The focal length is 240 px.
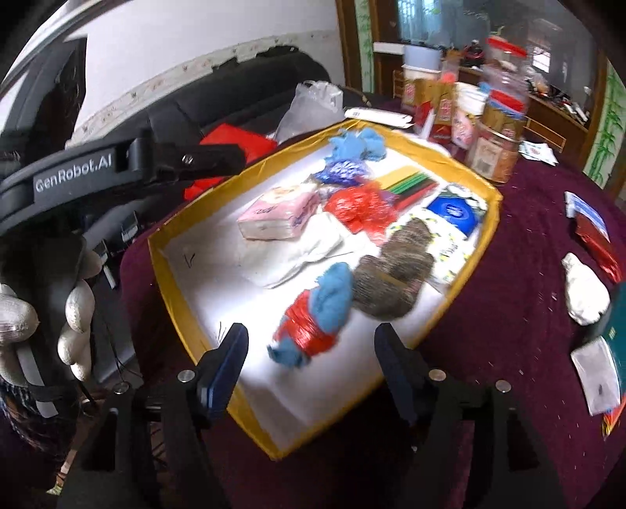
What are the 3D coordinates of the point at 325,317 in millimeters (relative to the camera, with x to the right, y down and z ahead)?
(9, 36, 160)

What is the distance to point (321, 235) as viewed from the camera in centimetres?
20.4

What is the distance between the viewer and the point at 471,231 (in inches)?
7.82

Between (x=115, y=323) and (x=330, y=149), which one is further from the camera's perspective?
(x=115, y=323)

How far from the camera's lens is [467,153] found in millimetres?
292

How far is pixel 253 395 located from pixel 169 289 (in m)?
0.118

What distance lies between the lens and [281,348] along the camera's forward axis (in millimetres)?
153

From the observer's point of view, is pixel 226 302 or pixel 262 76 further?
pixel 262 76

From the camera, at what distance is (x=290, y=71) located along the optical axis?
100.1cm

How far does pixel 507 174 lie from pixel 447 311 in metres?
0.255

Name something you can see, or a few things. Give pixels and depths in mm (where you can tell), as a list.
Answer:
- white cloth (297,255): 204 mm
- pink tissue pack (277,213): 197 mm
- yellow-rimmed white tray (171,282): 207 mm
- white sock (585,289)

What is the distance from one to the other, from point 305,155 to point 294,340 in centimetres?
23.5

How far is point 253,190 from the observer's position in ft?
0.892

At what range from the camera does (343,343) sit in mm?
175

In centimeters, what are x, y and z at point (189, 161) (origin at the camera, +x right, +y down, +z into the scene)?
(-5.8, -4.8, 9.6)

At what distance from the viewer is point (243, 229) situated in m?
0.208

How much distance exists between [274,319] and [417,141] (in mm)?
367

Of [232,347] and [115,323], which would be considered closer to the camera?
[232,347]
